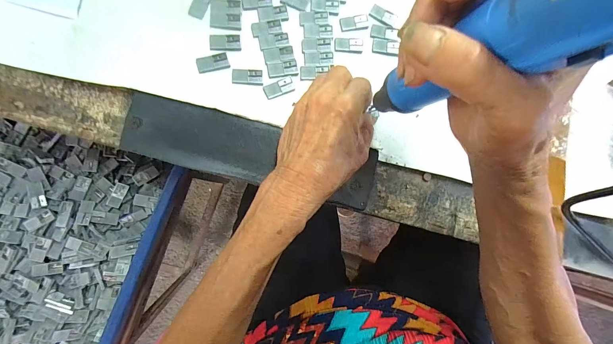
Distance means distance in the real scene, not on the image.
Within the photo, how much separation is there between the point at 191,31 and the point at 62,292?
32.4 centimetres

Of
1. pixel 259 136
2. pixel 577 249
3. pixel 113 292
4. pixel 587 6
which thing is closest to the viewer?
pixel 587 6

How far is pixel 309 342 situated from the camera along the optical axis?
254 mm

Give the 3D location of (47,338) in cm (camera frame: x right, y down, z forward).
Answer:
(-29.3, 18.9, 32.2)

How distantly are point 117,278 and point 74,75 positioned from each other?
0.757ft

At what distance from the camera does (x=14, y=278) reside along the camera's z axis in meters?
0.31

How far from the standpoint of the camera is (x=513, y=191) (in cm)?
16.2

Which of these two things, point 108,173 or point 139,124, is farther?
point 108,173

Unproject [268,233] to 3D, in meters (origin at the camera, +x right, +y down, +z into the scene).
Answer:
(-0.027, 0.044, 0.202)

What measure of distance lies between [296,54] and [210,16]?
8.3 cm

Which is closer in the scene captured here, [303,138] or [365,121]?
[303,138]

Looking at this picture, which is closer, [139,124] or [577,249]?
[139,124]

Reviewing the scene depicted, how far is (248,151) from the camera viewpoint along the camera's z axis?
0.24 meters

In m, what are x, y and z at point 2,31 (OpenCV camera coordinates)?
(-0.239, -0.111, 0.224)

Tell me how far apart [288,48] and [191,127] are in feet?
0.37

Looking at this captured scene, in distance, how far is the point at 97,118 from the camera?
0.765 ft

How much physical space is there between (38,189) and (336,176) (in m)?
0.34

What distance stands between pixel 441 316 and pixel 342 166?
0.25 meters

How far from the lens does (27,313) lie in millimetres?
321

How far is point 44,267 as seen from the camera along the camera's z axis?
1.027 feet

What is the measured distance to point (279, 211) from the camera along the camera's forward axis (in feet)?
0.67

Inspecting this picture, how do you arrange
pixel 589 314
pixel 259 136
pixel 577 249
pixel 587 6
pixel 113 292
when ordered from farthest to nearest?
pixel 589 314, pixel 113 292, pixel 577 249, pixel 259 136, pixel 587 6

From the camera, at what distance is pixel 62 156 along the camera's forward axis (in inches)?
12.98
